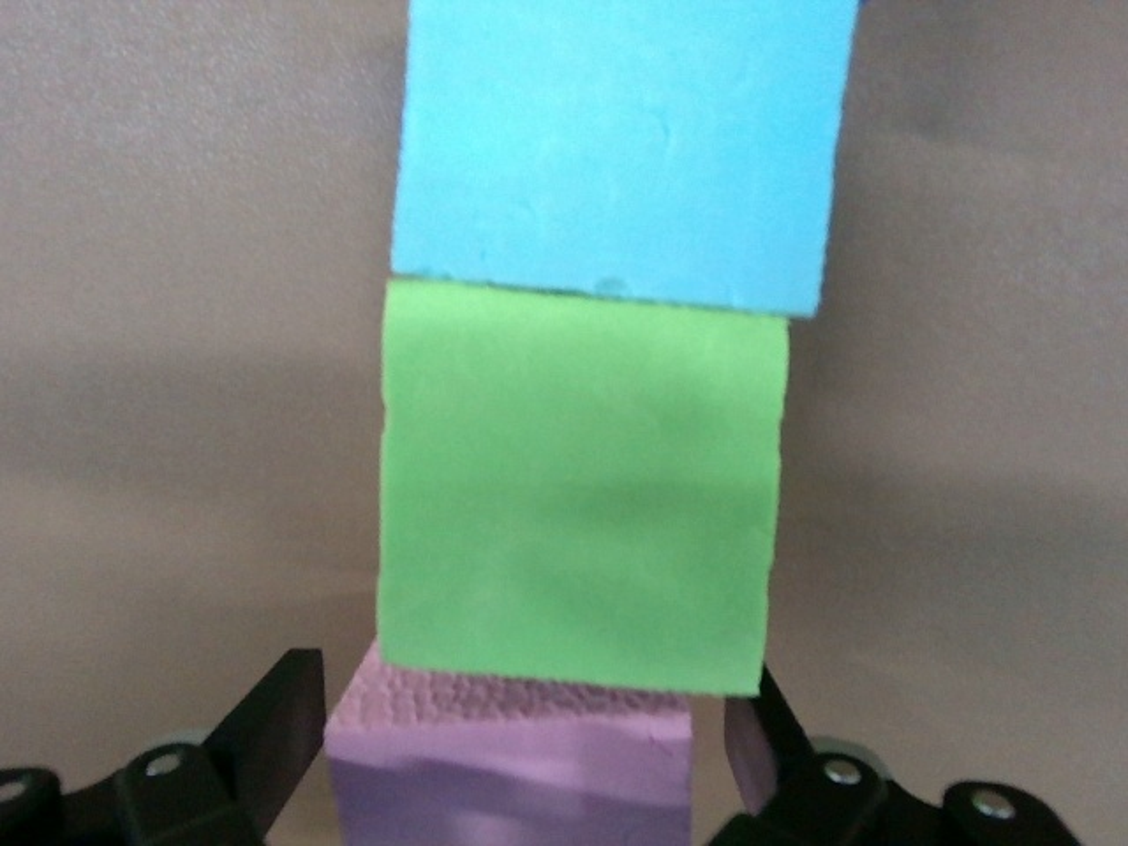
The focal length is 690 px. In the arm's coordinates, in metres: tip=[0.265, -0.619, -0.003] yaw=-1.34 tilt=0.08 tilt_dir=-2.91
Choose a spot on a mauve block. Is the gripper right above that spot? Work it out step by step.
Mauve block: pixel (512, 794)
Spot straight below the gripper: (527, 680)
Gap right in the image ≈ 0.001 m
Gap up in the image ≈ 0.011 m, after correcting for the viewing angle (in raw pixels, the point is below the landing spot)
Image right, in the arm's axes = (cos(yaw), sin(yaw)) = (cos(-1.34), sin(-1.34)) = (0.229, -0.973)
Image up, in the arm's axes = (-sin(yaw), cos(yaw)) = (0.973, 0.229)
Move = gap right × image right + gap up × image up = 0.001 × (0.229, -0.973) + 0.011 × (0.973, 0.229) = (0.011, 0.002) m
Goal = tip + move = (0.265, -0.619) + (0.011, 0.002) = (0.276, -0.617) m
Distance to move = √(0.011² + 0.002²) = 0.011 m
Lined up (within 0.02 m)? 0.011 < 0.02, so yes
